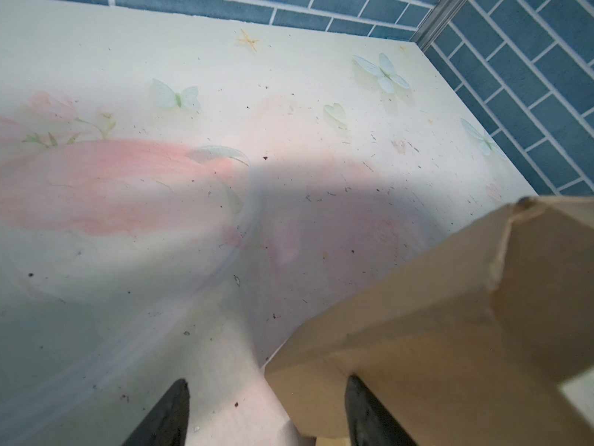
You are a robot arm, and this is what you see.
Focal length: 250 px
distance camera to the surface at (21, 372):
10 centimeters
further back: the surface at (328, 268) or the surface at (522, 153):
the surface at (522, 153)
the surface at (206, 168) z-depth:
21 centimeters
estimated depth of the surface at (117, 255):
15 centimeters
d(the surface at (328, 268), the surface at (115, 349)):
17 centimeters
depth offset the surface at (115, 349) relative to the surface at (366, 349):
4 centimeters
